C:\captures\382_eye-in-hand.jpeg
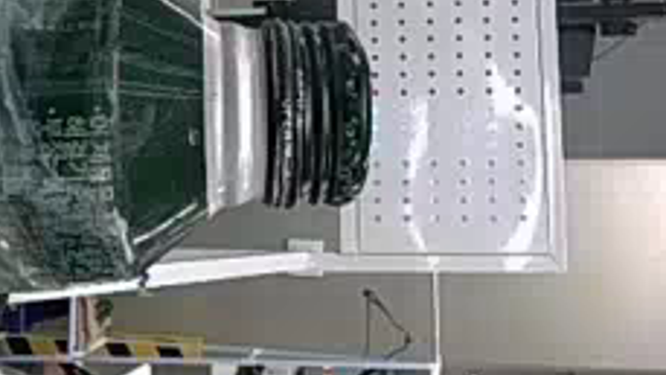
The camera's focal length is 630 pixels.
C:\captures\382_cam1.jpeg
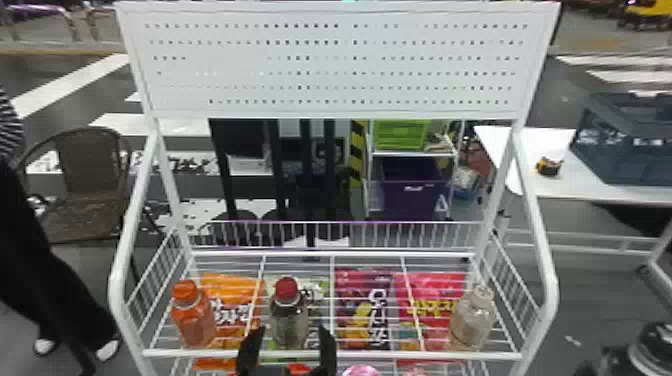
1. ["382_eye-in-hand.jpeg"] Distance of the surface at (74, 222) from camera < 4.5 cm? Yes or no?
No
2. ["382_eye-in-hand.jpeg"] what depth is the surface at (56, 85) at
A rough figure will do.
8 cm
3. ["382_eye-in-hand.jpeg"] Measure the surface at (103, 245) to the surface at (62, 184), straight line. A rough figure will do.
1 cm
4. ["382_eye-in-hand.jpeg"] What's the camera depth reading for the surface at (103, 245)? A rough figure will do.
9 cm
